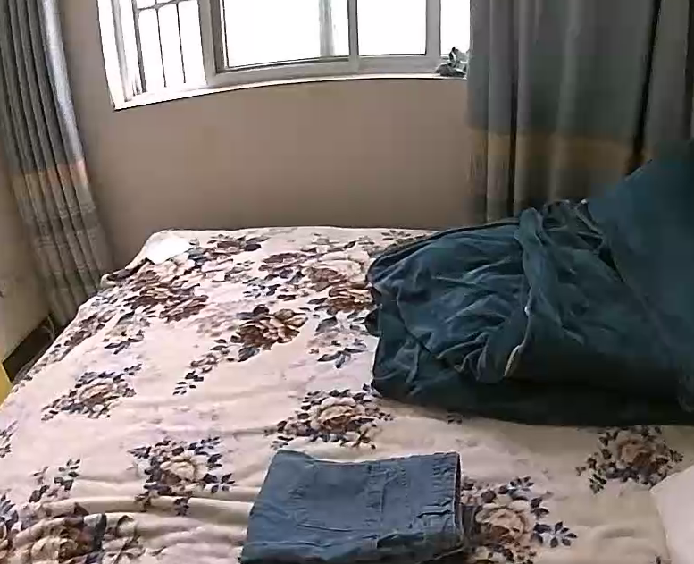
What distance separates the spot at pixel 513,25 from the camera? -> 5.9 ft
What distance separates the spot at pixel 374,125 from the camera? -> 7.2 ft
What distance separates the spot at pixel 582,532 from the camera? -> 2.8 ft
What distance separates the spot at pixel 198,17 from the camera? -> 7.6 ft
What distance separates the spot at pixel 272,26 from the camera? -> 7.6 ft
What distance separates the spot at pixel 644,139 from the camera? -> 6.1 ft
